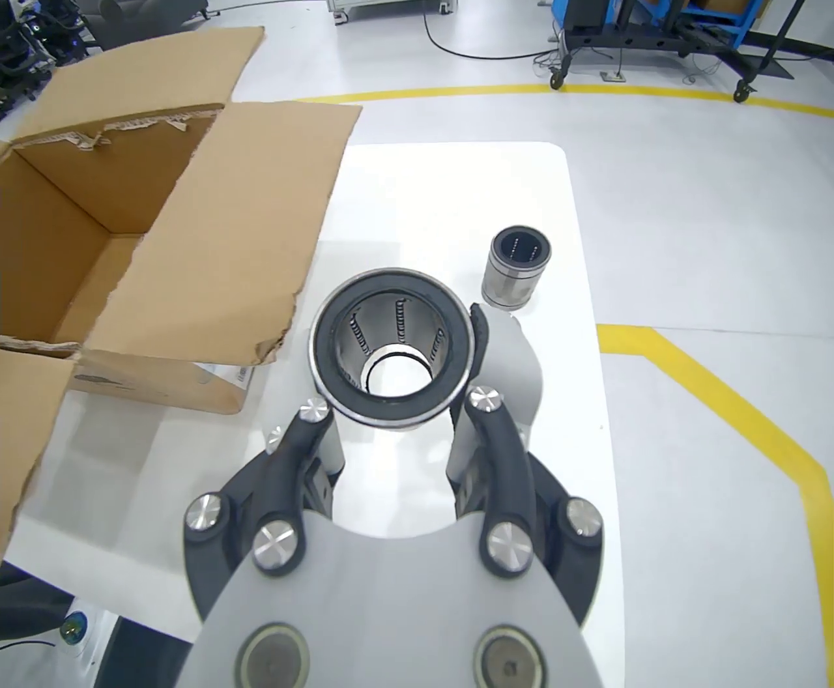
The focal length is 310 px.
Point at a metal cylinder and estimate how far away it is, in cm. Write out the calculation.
Position in the image: (531, 251)
Opposite edges: (488, 255), (538, 279)
Apparent size = √((538 − 488)² + (279 − 255)²) = 55 px
Physical size ≈ 4.8 cm
Distance from the camera = focal length × physical size ÷ apparent size = 310 × 4.8 ÷ 55 = 27.1 cm
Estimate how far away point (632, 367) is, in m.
0.872
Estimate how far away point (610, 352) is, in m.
0.901
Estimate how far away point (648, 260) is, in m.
1.024
